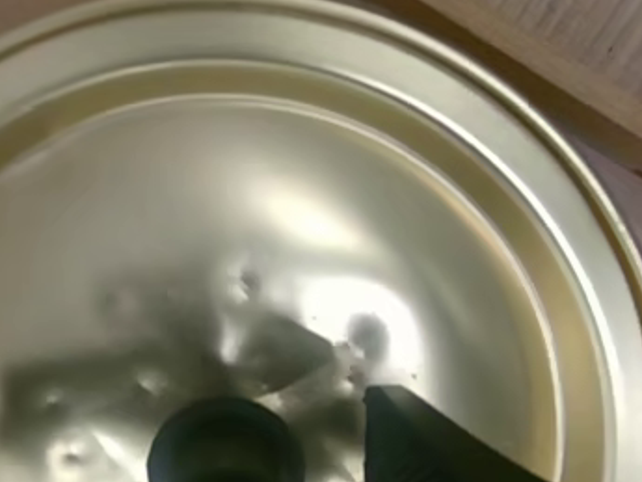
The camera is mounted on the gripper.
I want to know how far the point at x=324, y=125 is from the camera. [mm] 132
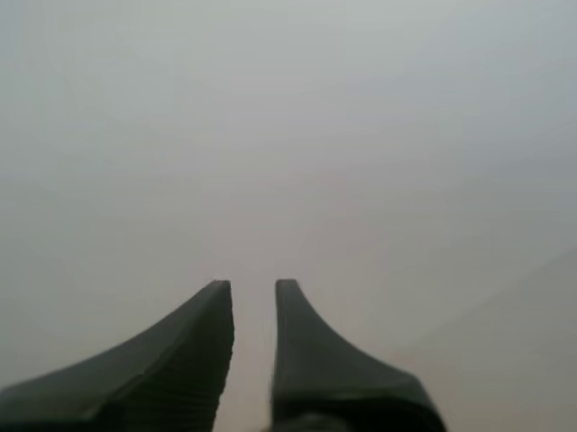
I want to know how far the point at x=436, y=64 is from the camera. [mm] 323
